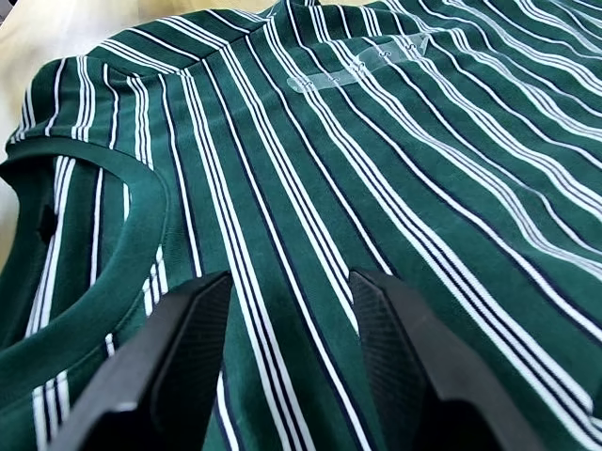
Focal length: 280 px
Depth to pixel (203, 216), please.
Around 0.156 m
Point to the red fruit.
I can't find the red fruit in this picture.
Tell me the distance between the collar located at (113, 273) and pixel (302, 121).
Around 0.143 m
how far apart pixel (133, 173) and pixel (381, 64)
Around 0.192 m
